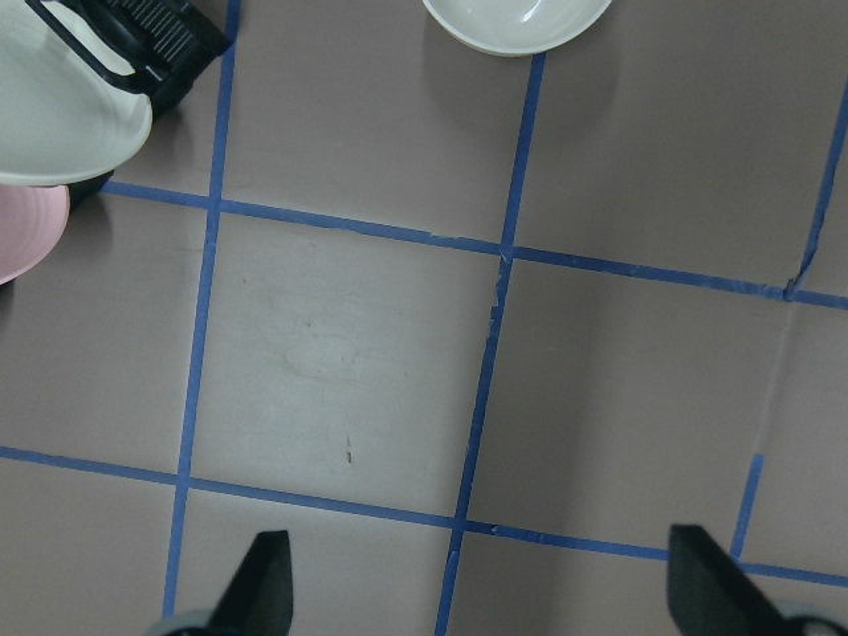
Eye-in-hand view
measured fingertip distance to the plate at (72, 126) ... 42.9 cm
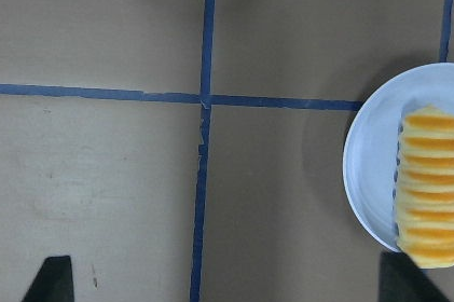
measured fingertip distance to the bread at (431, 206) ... 38.4 cm
